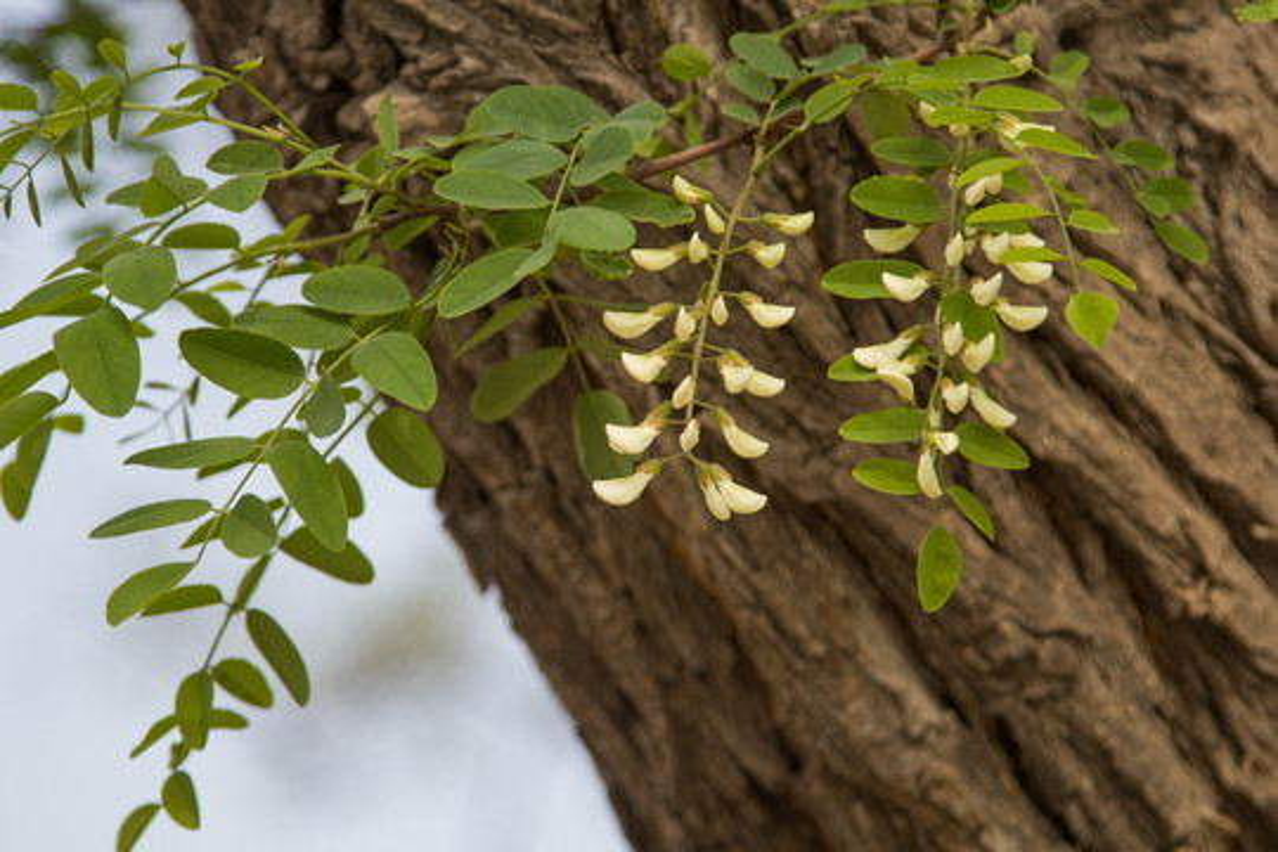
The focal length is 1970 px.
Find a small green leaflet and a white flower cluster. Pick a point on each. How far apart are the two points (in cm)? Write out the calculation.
Small green leaflet: at (195, 453), depth ≈ 61.3 cm
White flower cluster: at (699, 356), depth ≈ 59.1 cm
Gap in the image plane ≈ 15.9 cm
Depth gap = 61.3 - 59.1 = 2.2 cm
Distance = √(gap in the image plane² + depth gap²) = √(15.9² + 2.2²) = 16.1 cm
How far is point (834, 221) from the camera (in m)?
0.790
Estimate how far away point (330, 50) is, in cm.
80.8
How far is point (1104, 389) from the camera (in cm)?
80.5
